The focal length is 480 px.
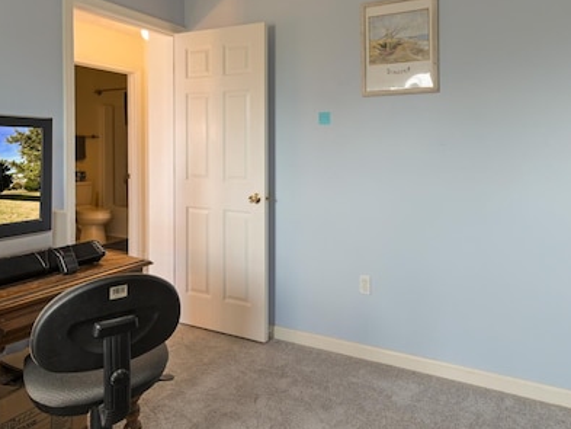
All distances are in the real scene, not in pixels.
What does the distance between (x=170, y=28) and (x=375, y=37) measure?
1487 millimetres

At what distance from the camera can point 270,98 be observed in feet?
10.5

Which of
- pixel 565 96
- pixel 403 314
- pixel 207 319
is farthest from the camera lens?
pixel 207 319

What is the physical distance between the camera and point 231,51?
320cm

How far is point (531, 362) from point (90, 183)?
5828 millimetres

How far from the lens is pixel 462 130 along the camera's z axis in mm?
2577

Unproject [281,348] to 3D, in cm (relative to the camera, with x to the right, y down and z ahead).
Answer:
(-2, 87, 316)

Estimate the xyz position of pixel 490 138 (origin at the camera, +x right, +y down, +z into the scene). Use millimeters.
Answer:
(1093, -402, 2508)

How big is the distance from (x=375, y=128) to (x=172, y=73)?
158cm

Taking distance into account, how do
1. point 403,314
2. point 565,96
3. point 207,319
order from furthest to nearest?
1. point 207,319
2. point 403,314
3. point 565,96

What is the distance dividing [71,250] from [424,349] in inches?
77.2

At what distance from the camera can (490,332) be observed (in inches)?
102

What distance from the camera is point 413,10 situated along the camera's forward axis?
265cm

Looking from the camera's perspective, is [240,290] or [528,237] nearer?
[528,237]

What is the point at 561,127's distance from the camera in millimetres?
2320

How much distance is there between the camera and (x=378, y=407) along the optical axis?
239cm

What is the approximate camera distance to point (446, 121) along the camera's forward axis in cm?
262

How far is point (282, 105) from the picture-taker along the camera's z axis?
3175 millimetres

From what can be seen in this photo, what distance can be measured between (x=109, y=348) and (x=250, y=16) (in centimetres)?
249

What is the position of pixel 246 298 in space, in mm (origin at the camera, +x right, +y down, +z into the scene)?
(-258, 568, 3283)

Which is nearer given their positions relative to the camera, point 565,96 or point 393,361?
point 565,96

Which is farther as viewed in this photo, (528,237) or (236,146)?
(236,146)

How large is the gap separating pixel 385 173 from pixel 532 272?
3.15ft
